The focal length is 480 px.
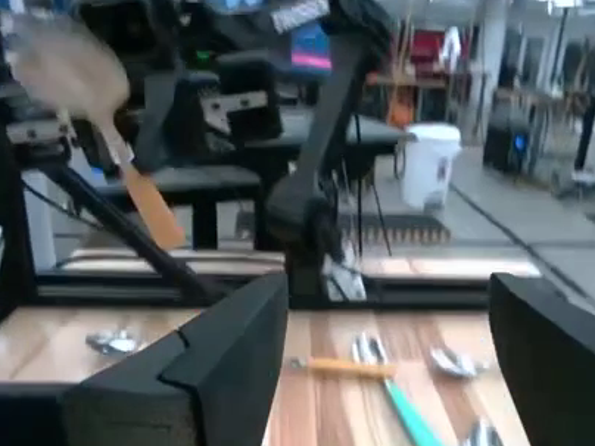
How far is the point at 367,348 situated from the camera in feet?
1.87

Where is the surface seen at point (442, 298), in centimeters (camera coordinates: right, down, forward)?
(20.8, 10.7, 66.6)

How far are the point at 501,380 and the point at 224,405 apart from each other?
1.736 feet

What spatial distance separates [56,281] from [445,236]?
2896mm

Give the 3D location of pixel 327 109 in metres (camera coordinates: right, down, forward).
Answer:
(0.040, -0.145, 0.606)

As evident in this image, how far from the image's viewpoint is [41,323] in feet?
2.00

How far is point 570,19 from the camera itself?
14.365 feet

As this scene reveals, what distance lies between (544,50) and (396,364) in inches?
200.08

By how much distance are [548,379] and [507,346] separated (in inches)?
0.60

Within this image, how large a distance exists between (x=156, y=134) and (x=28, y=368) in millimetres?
384

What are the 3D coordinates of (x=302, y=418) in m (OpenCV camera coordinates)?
(0.006, 0.189, 0.464)

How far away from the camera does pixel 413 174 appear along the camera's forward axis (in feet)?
12.07

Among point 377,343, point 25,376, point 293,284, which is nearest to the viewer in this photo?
point 25,376

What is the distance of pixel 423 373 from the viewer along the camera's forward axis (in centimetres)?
53.0

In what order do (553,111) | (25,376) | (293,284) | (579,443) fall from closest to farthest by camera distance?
(579,443), (25,376), (293,284), (553,111)

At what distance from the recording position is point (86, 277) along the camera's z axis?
67.9 centimetres

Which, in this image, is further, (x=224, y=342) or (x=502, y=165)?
(x=502, y=165)

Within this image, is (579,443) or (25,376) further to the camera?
(25,376)

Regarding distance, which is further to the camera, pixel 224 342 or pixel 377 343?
pixel 377 343

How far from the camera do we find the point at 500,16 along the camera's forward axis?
15.033 ft

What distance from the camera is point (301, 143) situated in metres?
1.04

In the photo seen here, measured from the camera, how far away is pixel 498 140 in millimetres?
4864

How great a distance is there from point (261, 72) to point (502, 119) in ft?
16.82
